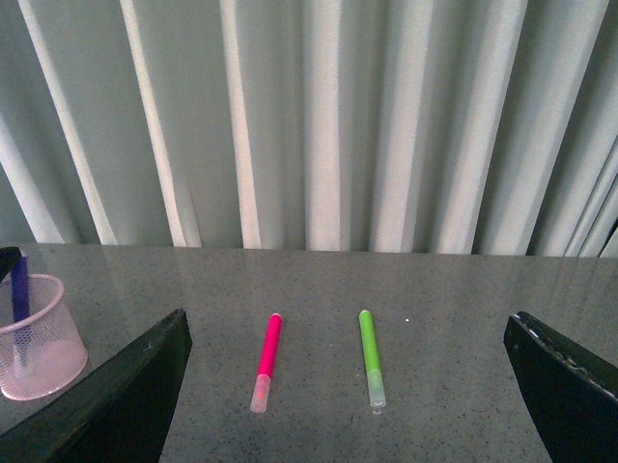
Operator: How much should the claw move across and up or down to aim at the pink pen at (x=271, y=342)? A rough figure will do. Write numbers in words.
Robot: left two inches, down ten inches
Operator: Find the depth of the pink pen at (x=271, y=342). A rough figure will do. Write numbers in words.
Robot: eighteen inches
